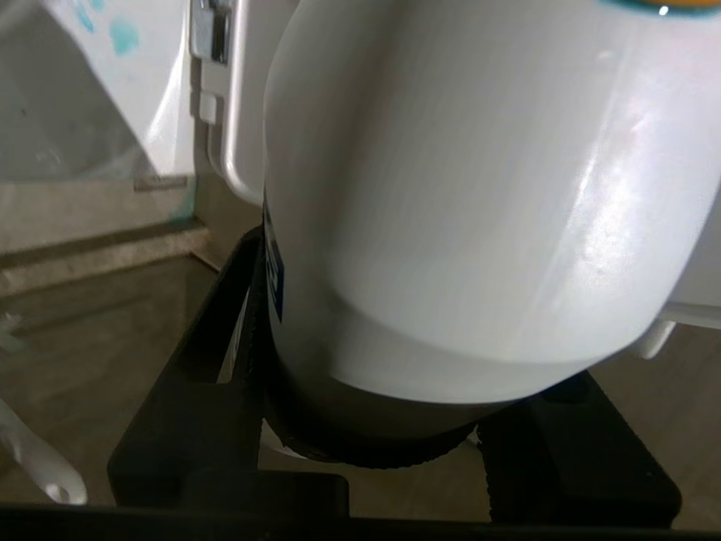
- Where along the depth axis is the spot at x=659, y=215, counting from the camera, in centimetres? No need to be exact.
- Close to 6 cm.
- Where along the depth axis is the spot at x=556, y=368, counting from the camera, in centimetres? No need to be exact.
- Close to 7 cm.
- Where along the depth axis is the spot at x=78, y=163, counting from the camera, in centimetres? No need to be exact.
- Close to 31 cm.
- Where along the depth axis is the spot at x=355, y=296, counting from the camera, in centimetres? No need to be exact.
- Close to 6 cm.
